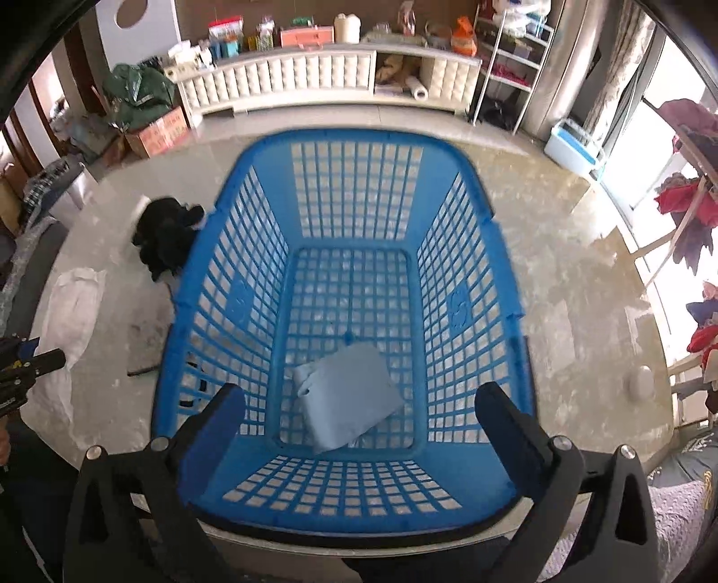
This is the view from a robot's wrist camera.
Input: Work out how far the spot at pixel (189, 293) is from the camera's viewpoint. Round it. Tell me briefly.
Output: About 14cm.
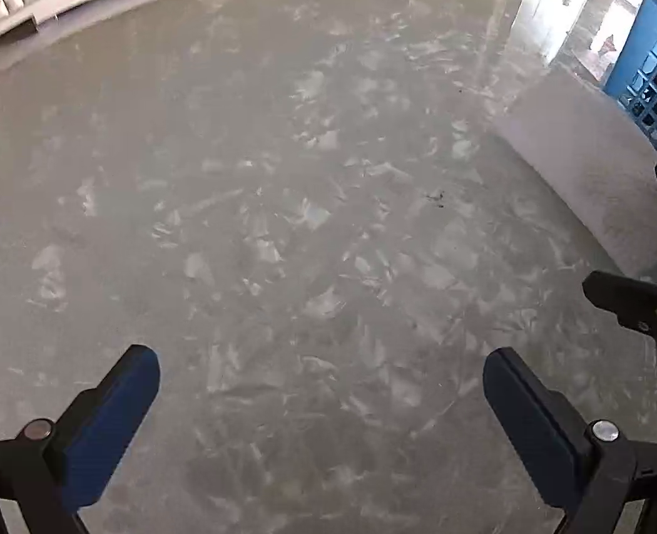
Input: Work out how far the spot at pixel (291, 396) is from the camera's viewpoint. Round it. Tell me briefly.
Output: About 17cm.
